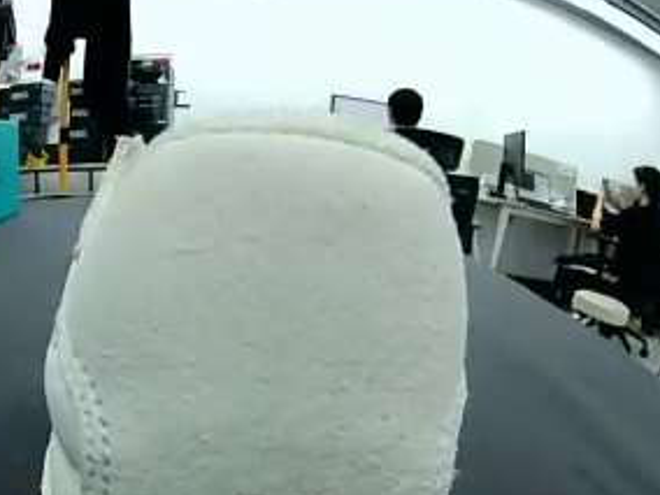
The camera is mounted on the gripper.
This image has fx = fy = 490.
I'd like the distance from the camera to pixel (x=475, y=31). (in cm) I'd estimate 339 cm.
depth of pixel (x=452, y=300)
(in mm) I'd estimate 70 mm.
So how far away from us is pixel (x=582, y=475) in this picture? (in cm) The camera is 19 cm from pixel (x=582, y=475).
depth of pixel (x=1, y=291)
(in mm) 323 mm or so.
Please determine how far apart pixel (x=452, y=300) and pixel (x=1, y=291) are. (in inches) Roughly 15 in.
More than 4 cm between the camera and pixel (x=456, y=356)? Yes
